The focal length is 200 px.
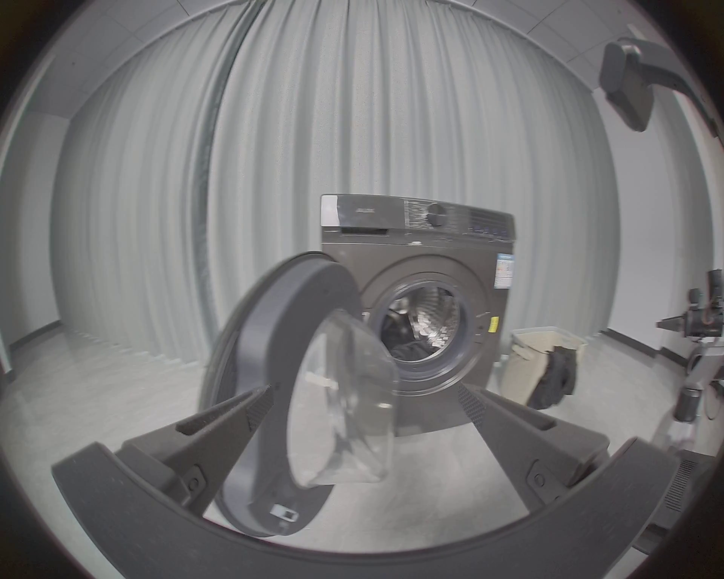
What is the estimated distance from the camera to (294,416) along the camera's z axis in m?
0.179

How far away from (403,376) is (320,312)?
1.546ft

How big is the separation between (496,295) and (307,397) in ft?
1.999

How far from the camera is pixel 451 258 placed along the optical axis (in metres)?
0.517

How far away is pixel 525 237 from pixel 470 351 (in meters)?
0.901

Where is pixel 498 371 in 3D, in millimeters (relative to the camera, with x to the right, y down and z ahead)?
(850, 513, 1010)

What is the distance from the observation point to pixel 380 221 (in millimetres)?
472

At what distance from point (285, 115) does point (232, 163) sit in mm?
353

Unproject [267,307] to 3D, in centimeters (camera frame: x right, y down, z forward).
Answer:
(-8.1, 1.6, 15.9)

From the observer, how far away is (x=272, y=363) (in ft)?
0.473

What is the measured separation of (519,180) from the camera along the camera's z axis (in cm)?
85.6

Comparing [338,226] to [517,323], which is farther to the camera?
[517,323]

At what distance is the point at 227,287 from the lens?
0.885 metres

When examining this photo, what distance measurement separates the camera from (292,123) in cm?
72.6

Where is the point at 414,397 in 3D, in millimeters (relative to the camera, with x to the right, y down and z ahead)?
(181, 367, 601)

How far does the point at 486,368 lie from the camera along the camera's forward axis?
605mm

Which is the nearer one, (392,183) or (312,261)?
(312,261)

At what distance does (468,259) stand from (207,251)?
1.173 m

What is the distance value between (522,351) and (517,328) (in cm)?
50.4

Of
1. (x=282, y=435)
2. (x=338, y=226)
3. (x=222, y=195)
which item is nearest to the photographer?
(x=282, y=435)

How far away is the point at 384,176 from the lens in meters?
0.890

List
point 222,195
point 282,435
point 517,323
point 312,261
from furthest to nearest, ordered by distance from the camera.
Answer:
point 517,323 → point 222,195 → point 312,261 → point 282,435

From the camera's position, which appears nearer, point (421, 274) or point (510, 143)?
point (421, 274)
